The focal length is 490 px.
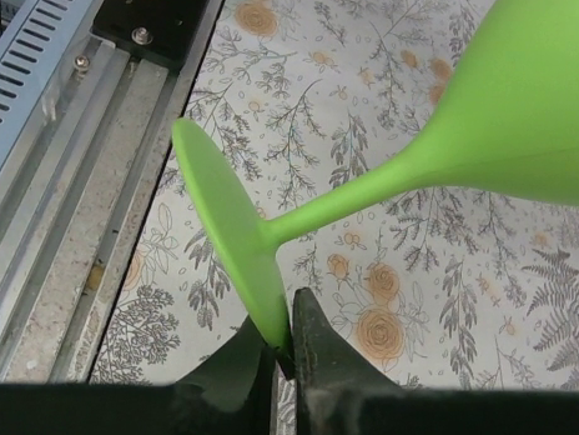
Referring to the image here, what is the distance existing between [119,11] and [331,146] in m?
0.194

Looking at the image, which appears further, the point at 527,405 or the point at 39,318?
the point at 39,318

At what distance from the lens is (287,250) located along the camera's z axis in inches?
13.91

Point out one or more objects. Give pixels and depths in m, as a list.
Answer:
- metal rail (23,144): 0.313 m

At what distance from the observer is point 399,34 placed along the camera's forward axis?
51.0 centimetres

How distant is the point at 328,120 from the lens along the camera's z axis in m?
0.422

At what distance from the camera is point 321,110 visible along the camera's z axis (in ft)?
1.389

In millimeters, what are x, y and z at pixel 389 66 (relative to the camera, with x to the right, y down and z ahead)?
(98, -147, 482)

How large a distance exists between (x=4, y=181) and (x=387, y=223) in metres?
0.275

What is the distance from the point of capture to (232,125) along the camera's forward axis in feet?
1.253

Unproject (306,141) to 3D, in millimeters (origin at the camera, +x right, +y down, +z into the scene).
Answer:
(14, -62, 403)

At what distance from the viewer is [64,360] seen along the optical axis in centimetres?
27.0

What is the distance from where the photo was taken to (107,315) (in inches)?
11.41

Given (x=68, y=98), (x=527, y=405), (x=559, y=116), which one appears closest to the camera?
(x=527, y=405)

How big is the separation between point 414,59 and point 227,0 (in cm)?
19.6

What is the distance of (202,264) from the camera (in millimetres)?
325

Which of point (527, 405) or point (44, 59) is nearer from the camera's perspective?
point (527, 405)

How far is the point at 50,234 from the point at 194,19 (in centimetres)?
20.9
